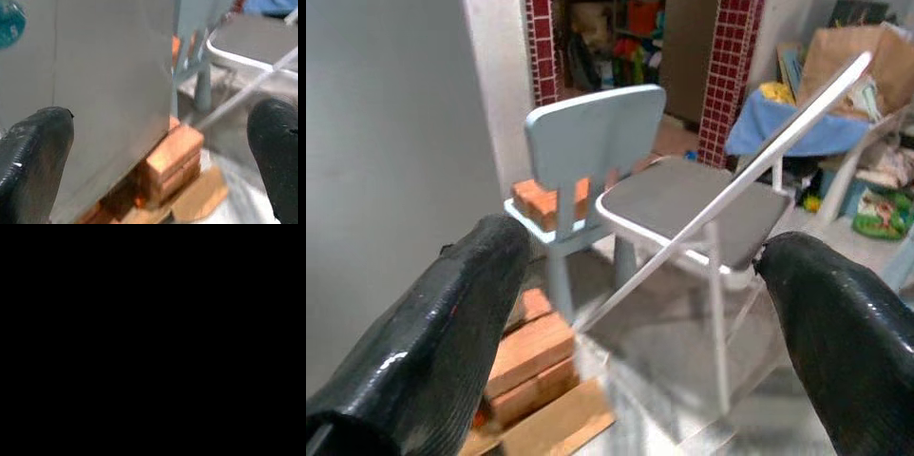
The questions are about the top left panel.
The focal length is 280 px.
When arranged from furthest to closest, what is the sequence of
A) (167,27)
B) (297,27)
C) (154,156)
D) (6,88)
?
1. (297,27)
2. (154,156)
3. (167,27)
4. (6,88)

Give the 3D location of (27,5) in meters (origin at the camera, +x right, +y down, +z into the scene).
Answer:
(-0.161, -0.140, 0.362)

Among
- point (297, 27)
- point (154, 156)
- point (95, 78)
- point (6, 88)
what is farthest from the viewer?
point (297, 27)

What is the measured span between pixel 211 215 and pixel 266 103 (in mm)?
890

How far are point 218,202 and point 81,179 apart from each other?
516 mm

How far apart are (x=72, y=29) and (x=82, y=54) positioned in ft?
0.168

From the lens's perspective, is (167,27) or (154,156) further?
(154,156)

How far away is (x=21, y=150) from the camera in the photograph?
6.6 cm

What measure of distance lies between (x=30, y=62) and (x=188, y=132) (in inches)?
24.02

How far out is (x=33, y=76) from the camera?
0.415m

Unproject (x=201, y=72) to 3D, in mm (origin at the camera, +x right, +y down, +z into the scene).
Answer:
(216, -165, 1166)

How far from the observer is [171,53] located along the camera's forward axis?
2.398 feet

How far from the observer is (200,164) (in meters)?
0.970

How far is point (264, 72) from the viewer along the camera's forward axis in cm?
83.9

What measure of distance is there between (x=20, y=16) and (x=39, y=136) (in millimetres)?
346

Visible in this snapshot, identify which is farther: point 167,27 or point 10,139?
point 167,27

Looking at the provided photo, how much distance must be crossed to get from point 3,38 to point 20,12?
40mm

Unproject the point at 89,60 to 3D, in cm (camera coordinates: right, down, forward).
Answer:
(-10.7, -9.1, 49.1)

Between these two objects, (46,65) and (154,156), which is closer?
(46,65)

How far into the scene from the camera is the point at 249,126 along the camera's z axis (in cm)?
10.4

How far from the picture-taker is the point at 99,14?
1.535 ft

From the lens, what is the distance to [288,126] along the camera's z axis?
8.0 centimetres

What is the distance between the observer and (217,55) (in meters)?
0.892
